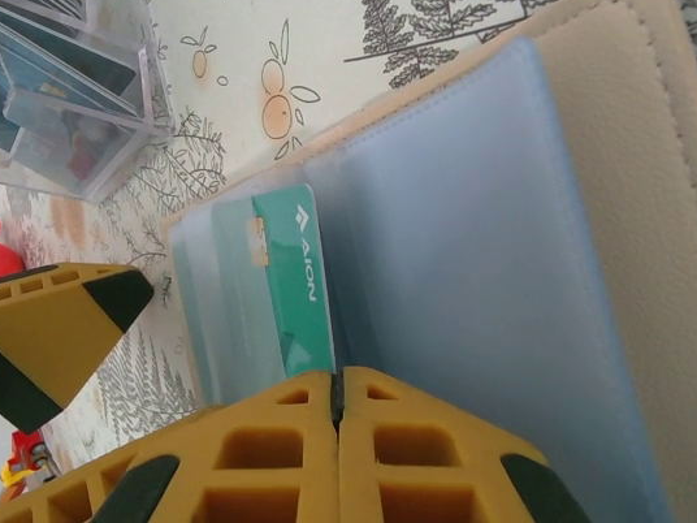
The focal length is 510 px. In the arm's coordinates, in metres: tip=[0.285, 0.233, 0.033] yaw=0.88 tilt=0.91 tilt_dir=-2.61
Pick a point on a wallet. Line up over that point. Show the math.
Wallet: at (667, 229)
Going straight down, the gripper lands at: (398, 369)
Offset right in the image ≈ 0.043 m
Offset up in the image ≈ 0.036 m
Image right, in the arm's axes = (cos(yaw), sin(yaw)) = (cos(0.88), sin(0.88)) = (0.637, 0.771)
Image up, in the arm's axes = (-sin(yaw), cos(yaw)) = (-0.771, 0.637)
Move = offset right × image right + offset up × image up = 0.043 × (0.637, 0.771) + 0.036 × (-0.771, 0.637) = (0.000, 0.056) m
Target = tip + move = (0.285, 0.233) + (0.000, 0.056) = (0.285, 0.289) m
Length of the move = √(0.000² + 0.056²) = 0.056 m
Lined up to begin with (within 0.02 m)? 0.056 ≥ 0.02, so no
